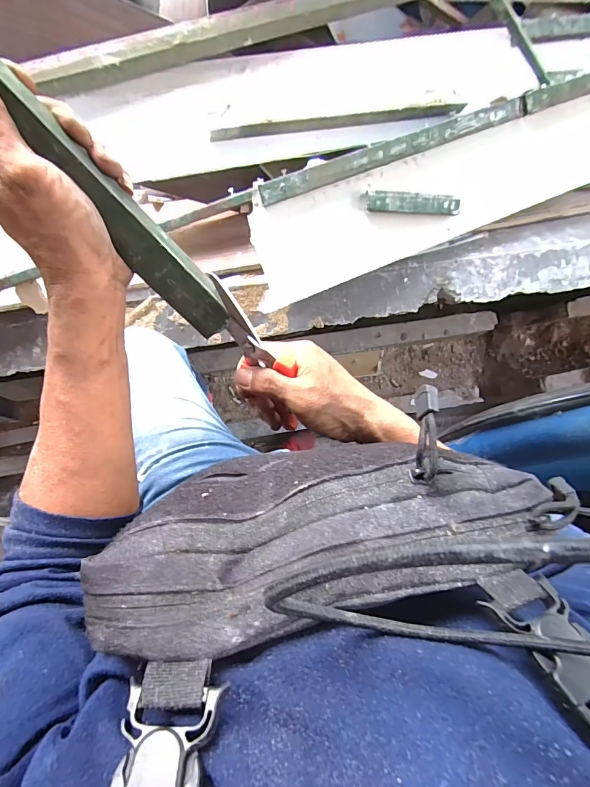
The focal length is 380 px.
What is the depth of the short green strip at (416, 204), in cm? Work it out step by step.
Opposite edges: (364, 201), (460, 206)
Physical size ≈ 19.3 cm
Apparent size = sqrt((460 - 364)^2 + (206 - 201)^2) = 96 px
Depth = focal length * physical size / apparent size = 380 * 19.3 / 96 = 76.4 cm
